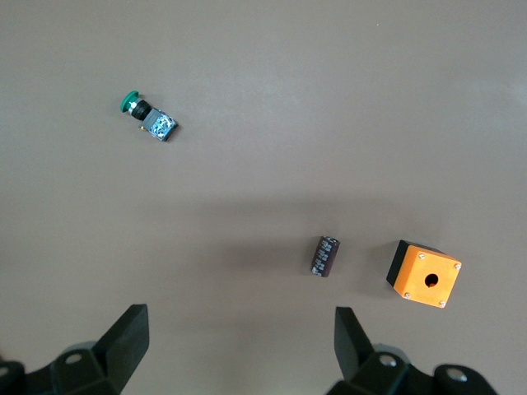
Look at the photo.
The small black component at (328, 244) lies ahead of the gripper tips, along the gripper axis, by 344 mm.
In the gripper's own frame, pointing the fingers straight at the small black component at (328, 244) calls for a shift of 115 mm to the right and 55 mm down.
